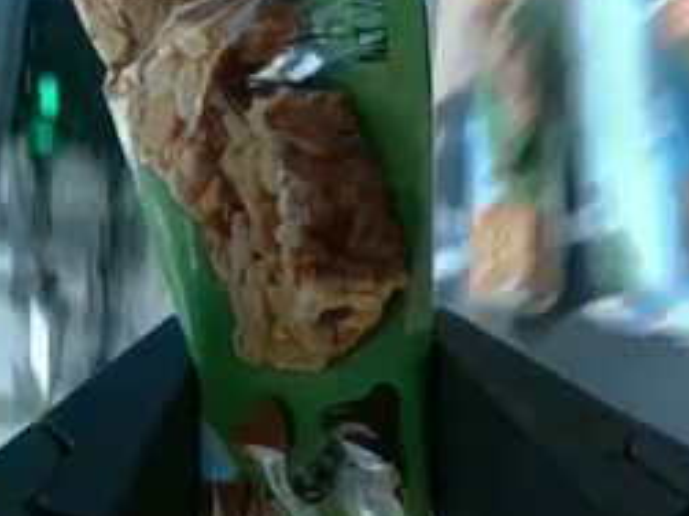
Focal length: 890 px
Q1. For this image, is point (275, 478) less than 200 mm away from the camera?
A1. Yes.

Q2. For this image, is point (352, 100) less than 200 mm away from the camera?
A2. Yes.

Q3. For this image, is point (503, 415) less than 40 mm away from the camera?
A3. No.

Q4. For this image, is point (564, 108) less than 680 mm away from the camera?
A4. Yes.

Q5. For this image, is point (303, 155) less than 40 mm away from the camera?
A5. No.

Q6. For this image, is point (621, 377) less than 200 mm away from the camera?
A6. No.

